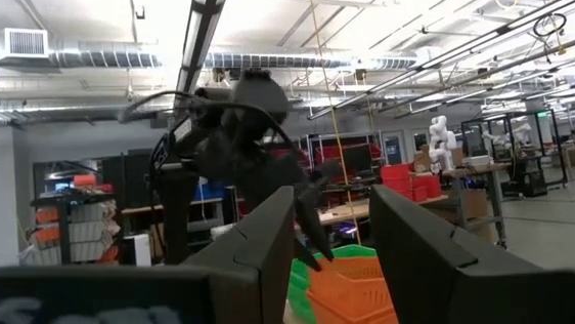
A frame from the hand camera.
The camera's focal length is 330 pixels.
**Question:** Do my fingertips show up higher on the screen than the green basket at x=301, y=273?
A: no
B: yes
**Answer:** B

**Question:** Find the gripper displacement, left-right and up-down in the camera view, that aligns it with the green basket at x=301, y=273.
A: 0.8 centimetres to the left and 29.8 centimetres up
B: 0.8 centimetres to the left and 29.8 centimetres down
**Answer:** B

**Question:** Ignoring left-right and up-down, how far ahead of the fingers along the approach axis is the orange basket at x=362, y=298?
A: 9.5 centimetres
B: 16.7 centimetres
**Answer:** B

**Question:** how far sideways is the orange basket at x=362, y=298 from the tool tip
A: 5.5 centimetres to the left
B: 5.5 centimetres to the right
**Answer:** B

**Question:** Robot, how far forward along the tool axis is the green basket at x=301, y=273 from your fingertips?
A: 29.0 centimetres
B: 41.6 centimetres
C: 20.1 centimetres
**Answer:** A

